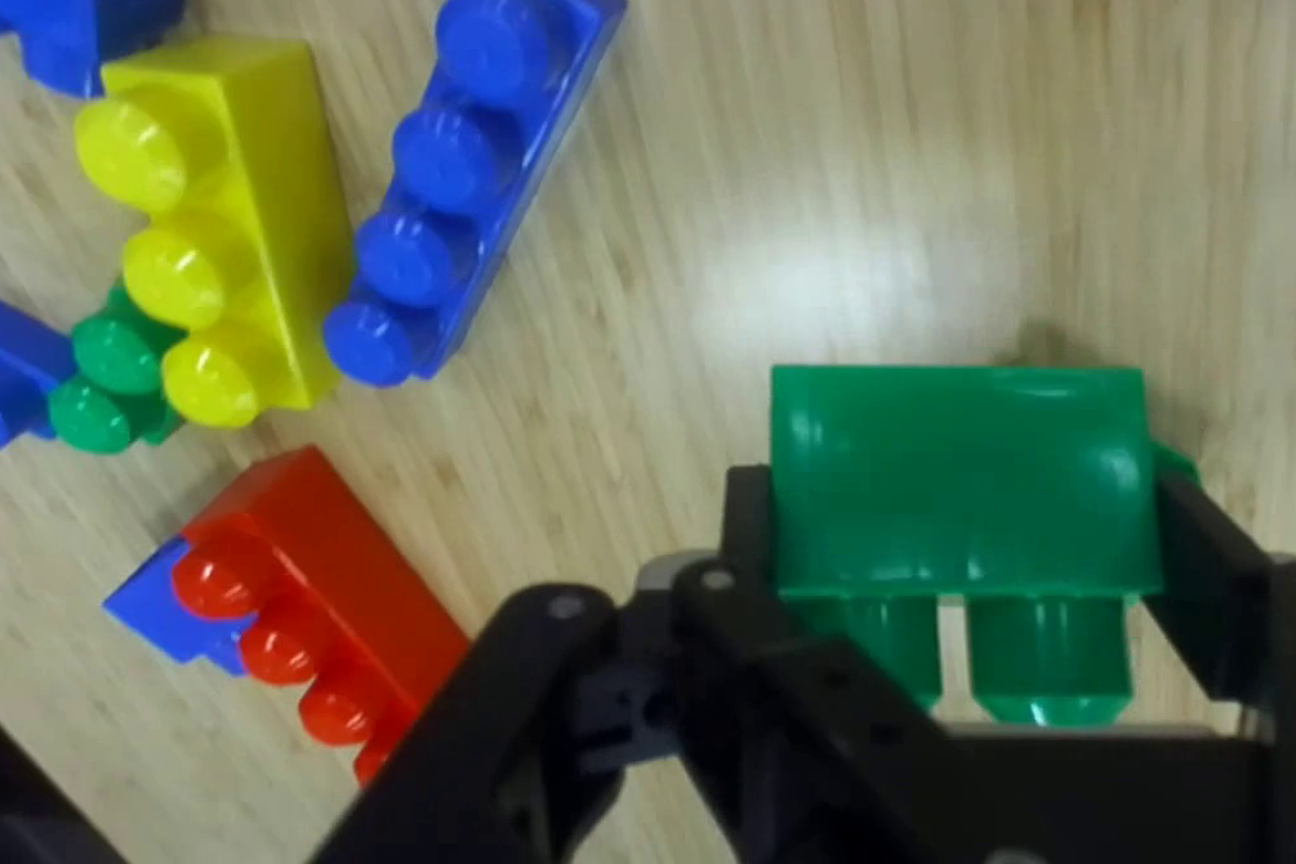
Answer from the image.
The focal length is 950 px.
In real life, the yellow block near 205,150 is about 0.097 m long.
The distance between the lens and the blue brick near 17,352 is 0.315 m.
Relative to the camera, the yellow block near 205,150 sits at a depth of 0.232 m.
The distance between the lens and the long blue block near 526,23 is 0.209 m.
